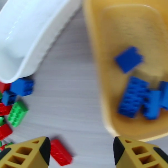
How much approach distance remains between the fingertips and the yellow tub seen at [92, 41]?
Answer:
8.3cm
